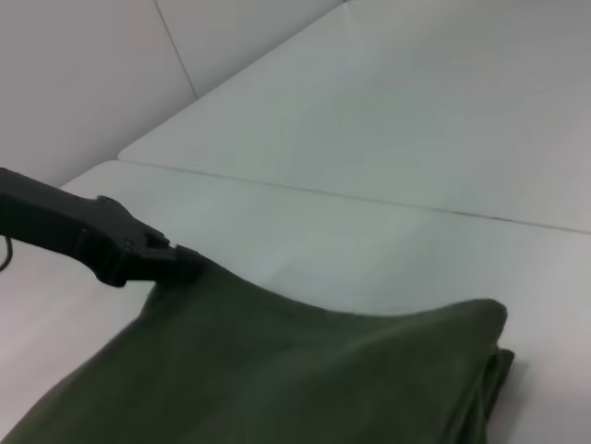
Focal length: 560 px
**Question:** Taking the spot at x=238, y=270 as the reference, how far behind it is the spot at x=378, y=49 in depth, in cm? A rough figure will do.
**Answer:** approx. 36 cm

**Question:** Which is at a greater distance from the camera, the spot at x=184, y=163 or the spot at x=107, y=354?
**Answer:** the spot at x=184, y=163

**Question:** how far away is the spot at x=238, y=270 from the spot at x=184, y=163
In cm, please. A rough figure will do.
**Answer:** approx. 28 cm

